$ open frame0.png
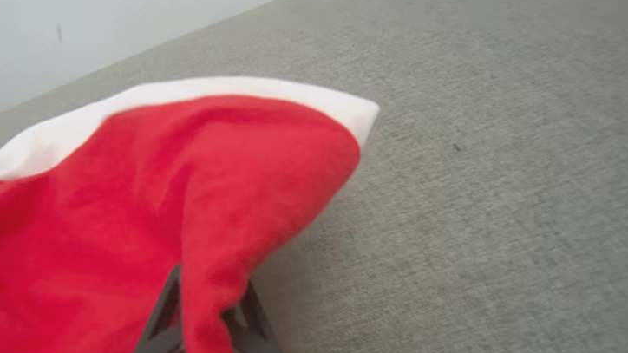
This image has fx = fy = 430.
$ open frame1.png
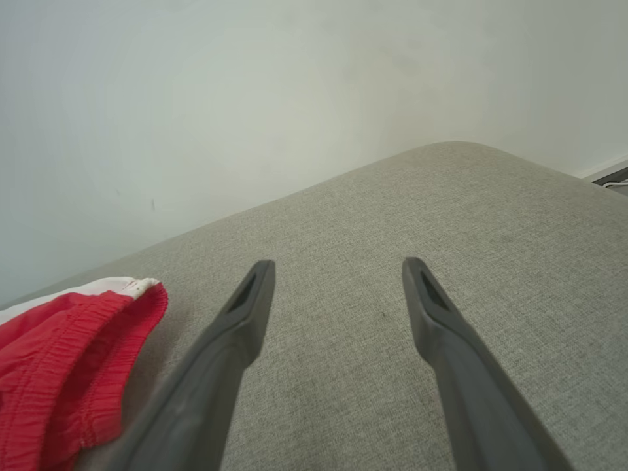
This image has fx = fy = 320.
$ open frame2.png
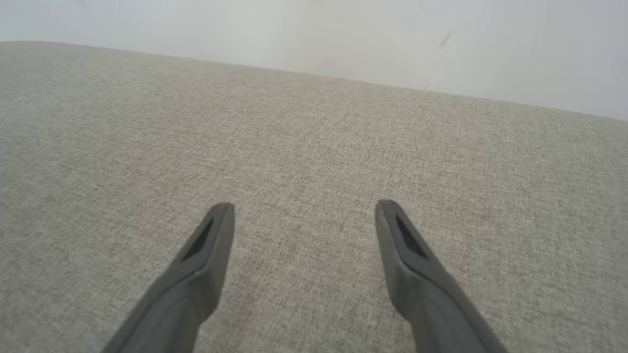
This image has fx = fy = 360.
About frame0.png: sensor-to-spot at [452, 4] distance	27.7 cm.
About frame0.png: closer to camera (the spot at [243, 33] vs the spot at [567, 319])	The spot at [567, 319].
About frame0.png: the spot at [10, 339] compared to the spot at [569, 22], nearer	The spot at [10, 339].
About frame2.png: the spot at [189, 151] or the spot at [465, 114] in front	The spot at [189, 151].
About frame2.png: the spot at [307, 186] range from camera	15.9 cm.
